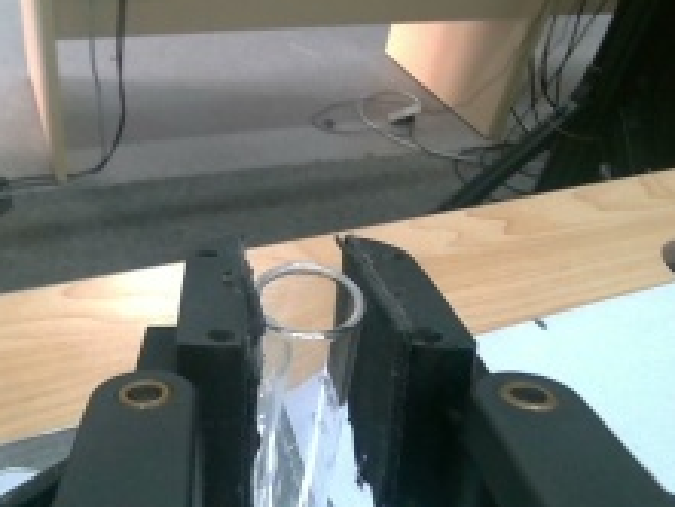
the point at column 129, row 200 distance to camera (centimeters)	144
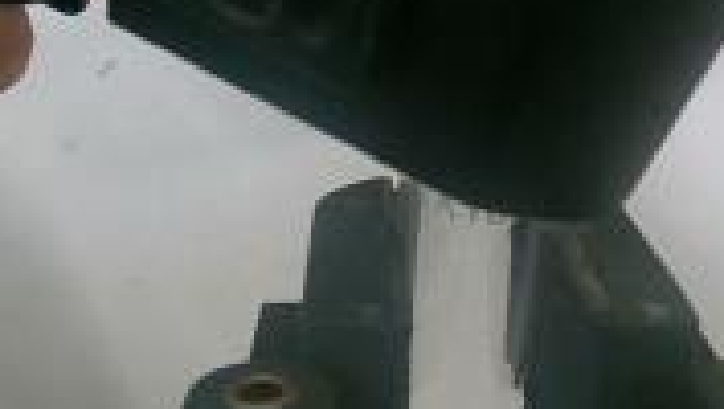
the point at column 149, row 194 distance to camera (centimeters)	28
